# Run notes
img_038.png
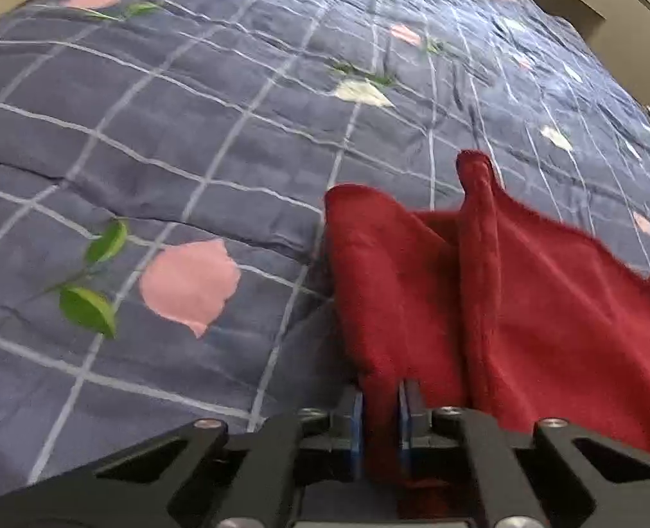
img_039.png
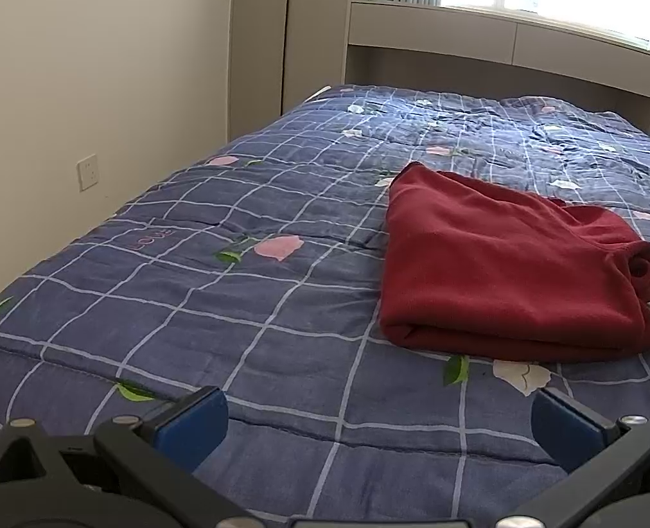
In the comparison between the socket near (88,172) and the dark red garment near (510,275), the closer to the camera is the dark red garment.
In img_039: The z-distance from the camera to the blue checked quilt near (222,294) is 356 millimetres.
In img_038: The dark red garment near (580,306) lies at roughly 245 millimetres from the camera.
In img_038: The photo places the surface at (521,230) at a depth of 296 millimetres.
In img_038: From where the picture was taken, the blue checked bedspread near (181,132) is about 259 millimetres away.
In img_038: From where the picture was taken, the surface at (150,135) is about 246 millimetres away.
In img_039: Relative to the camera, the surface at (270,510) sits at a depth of 200 millimetres.
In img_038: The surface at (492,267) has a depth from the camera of 216 millimetres.
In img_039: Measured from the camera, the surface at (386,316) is 303 millimetres away.
